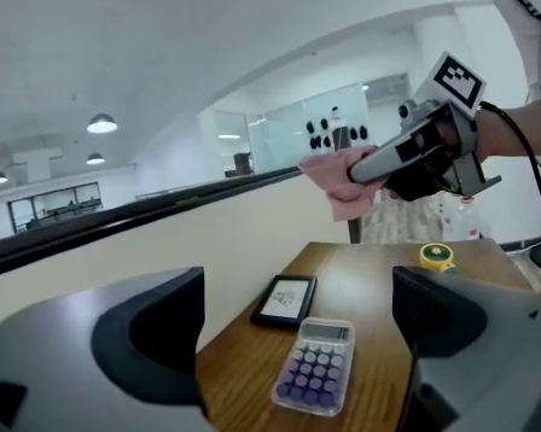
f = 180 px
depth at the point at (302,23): 3.6 ft
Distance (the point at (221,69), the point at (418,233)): 10.3 ft
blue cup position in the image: No blue cup in this image
